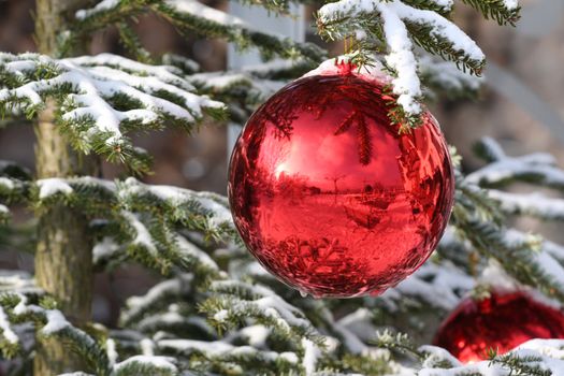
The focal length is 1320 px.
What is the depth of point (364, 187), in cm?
86.5
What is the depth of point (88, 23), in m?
1.091
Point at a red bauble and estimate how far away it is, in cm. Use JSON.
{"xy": [338, 187], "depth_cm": 86.6}
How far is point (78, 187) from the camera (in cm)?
108.9
